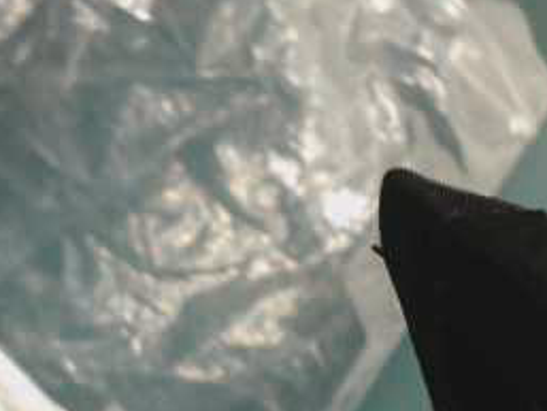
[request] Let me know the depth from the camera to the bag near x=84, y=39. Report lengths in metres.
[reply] Roughly 0.302 metres.
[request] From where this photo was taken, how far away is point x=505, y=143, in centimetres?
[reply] About 37.4 centimetres.
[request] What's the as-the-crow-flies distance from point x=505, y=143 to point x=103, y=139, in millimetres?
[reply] Roughly 125 millimetres.
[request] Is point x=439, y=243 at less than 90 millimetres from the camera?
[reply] no
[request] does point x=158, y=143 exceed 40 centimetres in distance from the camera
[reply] no
